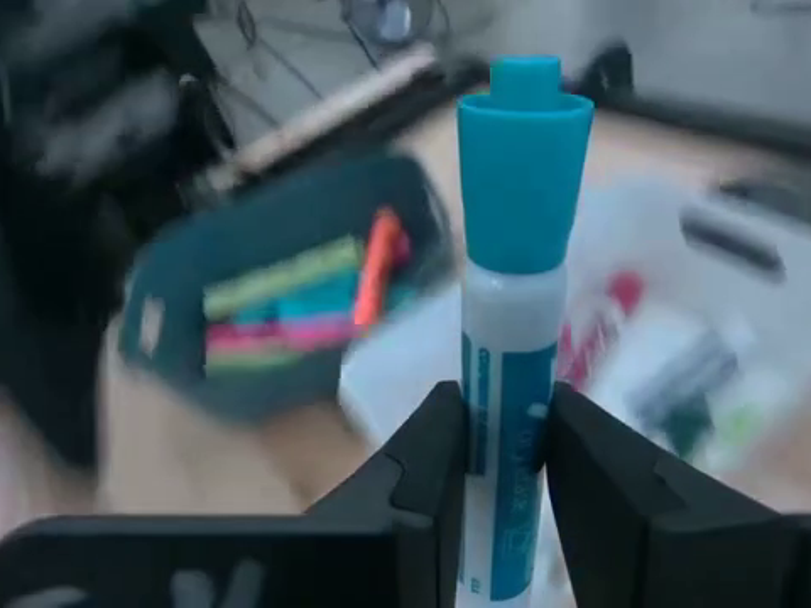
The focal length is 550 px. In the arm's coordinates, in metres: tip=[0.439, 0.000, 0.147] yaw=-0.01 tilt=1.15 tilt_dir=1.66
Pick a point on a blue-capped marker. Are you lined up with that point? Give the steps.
Blue-capped marker: pixel (516, 287)
Where the gripper would land if it went straight down: (505, 399)
Offset right in the picture: about 0.006 m
Offset up in the picture: about -0.007 m, after correcting for the viewing angle (in raw pixels, the point is above the landing spot)
Picture right, in the arm's axes = (cos(yaw), sin(yaw)) = (cos(-0.01), sin(-0.01)) = (1.000, -0.010)
Picture up, in the arm's axes = (-sin(yaw), cos(yaw)) = (0.010, 1.000)
Move = offset right * picture right + offset up * picture up = 0.006 * (1.000, -0.010) + (-0.007) * (0.010, 1.000) = (0.006, -0.007) m
New position = tip + move = (0.439, 0.000) + (0.006, -0.007) = (0.445, -0.007) m
Length of the move = sqrt(0.006^2 + (-0.007)^2) = 0.009 m
Lined up (within 0.02 m)? 0.009 < 0.02, so yes
